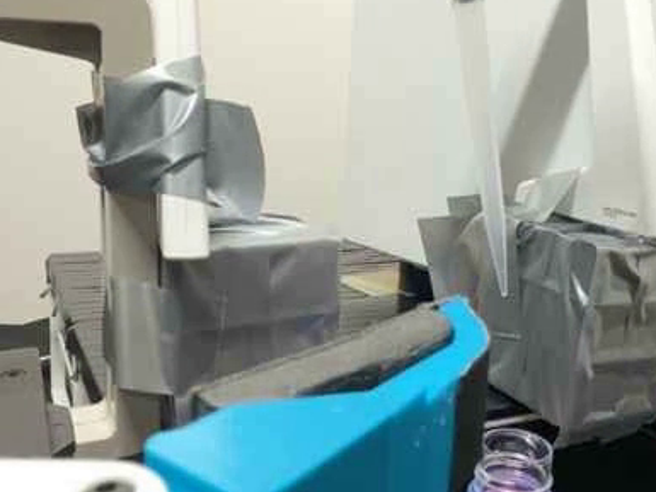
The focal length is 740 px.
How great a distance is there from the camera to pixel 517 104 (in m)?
0.553

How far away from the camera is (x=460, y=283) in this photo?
0.545 m

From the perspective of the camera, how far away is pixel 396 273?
0.799m

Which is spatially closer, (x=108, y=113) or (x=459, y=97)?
(x=108, y=113)

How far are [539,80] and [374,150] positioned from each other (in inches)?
7.94

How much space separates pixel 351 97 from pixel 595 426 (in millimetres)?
403

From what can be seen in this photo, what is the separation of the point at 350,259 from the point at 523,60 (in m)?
0.372

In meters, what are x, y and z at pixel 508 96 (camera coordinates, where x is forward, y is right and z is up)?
(0.559, 0.138, 0.115)

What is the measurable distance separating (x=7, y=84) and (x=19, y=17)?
73.1 centimetres

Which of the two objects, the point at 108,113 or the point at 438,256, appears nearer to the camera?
the point at 108,113

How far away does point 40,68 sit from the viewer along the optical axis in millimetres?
993

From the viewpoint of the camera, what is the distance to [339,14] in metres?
1.109

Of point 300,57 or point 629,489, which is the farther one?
point 300,57

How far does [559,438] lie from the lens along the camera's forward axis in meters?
0.433

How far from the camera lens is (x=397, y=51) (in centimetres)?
66.2

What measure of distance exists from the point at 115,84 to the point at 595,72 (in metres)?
0.287

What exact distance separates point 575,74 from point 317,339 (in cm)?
27.3

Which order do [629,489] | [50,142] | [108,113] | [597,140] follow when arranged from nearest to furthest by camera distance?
[108,113] < [597,140] < [629,489] < [50,142]

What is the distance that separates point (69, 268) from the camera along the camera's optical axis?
78.2 cm

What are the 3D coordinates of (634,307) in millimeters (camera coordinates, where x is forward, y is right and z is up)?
(430, 181, -36)

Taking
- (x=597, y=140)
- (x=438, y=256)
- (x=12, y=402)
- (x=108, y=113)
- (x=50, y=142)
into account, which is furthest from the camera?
(x=50, y=142)

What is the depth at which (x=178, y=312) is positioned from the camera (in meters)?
0.359

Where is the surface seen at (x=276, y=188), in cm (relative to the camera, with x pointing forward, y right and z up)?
(112.7, -7.7, 8.8)
